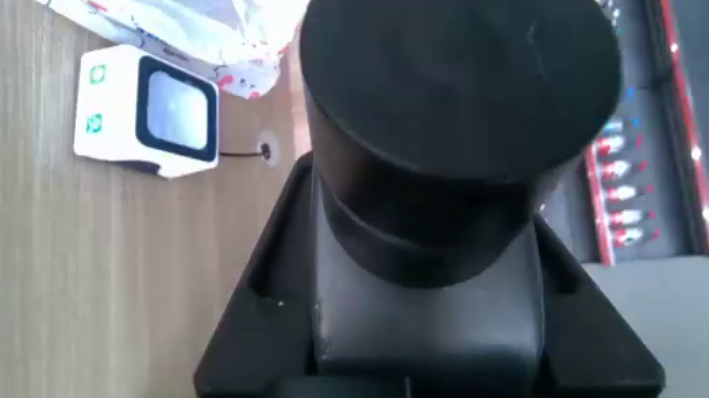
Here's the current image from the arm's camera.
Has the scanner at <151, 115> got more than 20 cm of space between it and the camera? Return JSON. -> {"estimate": true}
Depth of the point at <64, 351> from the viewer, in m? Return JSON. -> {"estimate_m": 0.335}
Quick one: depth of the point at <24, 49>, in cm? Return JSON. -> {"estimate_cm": 33.7}
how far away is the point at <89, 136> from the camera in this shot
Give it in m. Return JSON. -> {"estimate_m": 0.361}
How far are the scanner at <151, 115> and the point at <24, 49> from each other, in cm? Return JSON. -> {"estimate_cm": 10.3}
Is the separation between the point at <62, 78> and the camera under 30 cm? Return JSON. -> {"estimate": false}
